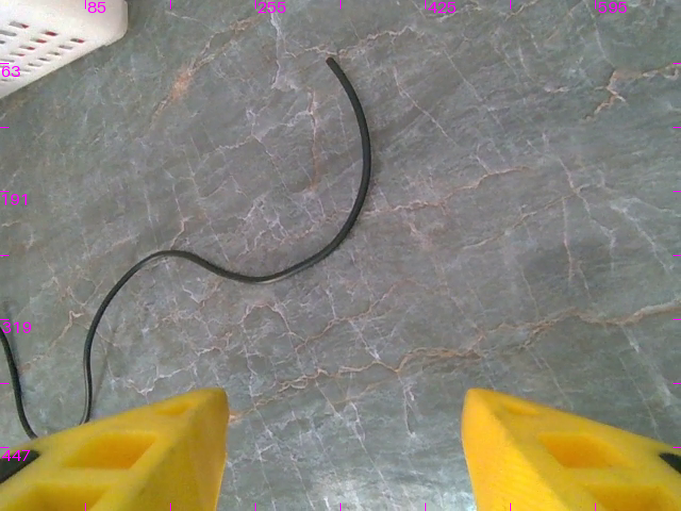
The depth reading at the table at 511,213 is 5.5 inches.
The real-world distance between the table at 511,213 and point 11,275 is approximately 12.5 inches.
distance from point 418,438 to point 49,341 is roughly 9.3 inches
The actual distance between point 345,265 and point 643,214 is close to 3.9 inches.
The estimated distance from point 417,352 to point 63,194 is 9.4 inches.
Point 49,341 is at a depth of 10.1 inches.
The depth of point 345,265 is 6.5 inches.
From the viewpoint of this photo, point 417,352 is 5.9 inches away.
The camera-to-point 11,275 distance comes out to 11.1 inches.
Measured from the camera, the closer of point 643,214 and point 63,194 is point 643,214.
